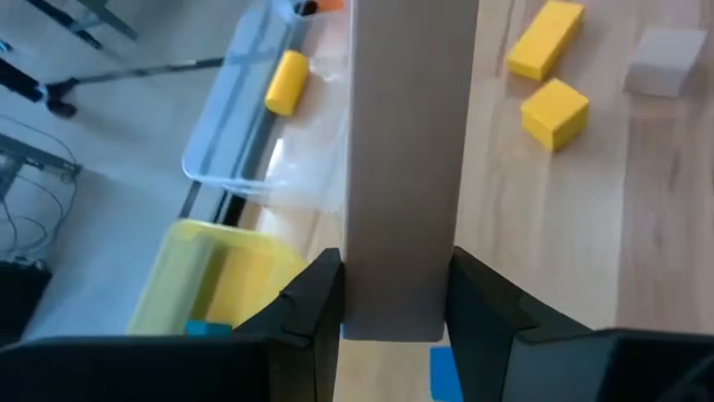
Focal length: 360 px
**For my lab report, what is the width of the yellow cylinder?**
3.3 centimetres

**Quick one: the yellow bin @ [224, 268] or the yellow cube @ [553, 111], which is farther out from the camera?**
the yellow bin

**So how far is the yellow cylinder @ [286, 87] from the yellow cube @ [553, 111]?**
25.3 centimetres

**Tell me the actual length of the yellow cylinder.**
6.8 centimetres

